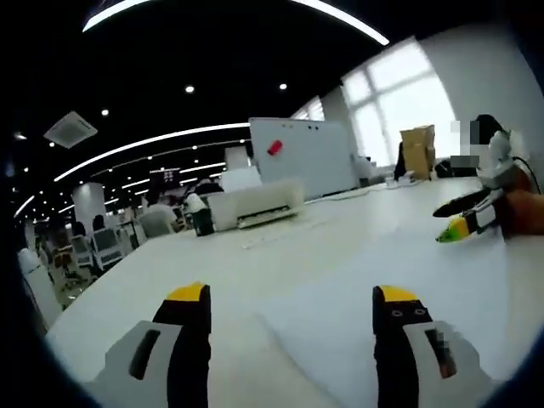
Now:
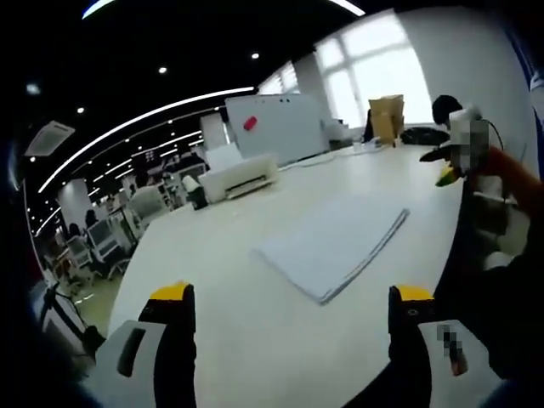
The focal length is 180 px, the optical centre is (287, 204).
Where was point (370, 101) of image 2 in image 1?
[401, 132]
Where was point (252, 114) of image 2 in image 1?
[278, 138]
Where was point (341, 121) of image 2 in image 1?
[368, 158]
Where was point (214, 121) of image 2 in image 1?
[239, 154]
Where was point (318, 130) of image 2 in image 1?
[348, 162]
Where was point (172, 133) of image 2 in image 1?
[196, 160]
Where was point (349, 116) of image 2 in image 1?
[377, 154]
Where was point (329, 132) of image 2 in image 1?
[357, 168]
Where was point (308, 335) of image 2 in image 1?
out of view
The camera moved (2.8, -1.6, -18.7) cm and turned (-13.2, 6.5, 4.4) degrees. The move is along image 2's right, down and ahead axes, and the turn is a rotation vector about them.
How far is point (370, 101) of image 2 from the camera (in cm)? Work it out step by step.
In image 1: (401, 132)
Lens distortion: too large to triangulate
Depth by eye ≈ 135.2 cm
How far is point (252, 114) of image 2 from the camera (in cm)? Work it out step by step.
In image 1: (278, 138)
Lens distortion: too large to triangulate
Depth by eye ≈ 118.3 cm
